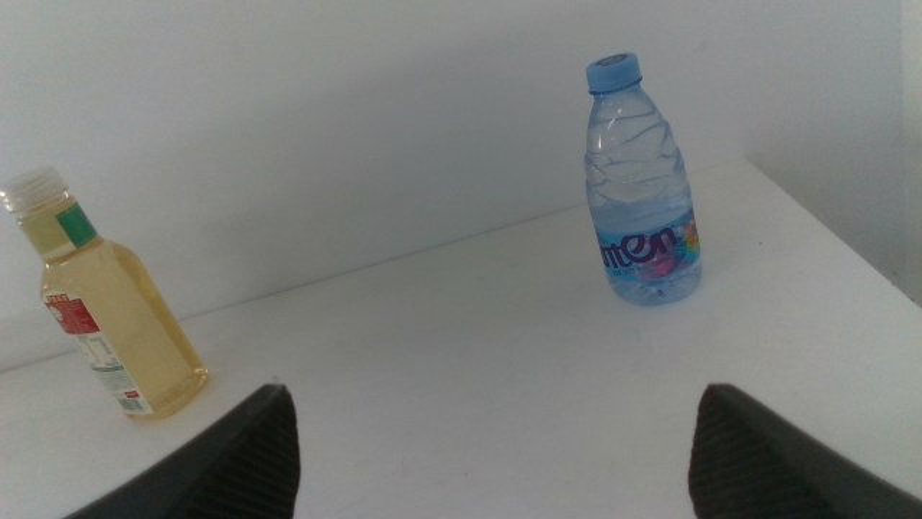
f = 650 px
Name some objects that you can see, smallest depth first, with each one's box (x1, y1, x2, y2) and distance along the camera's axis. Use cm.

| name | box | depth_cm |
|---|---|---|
| clear plastic water bottle | [585, 53, 702, 306] | 40.1 |
| yellow liquid bottle | [0, 167, 207, 418] | 47.5 |

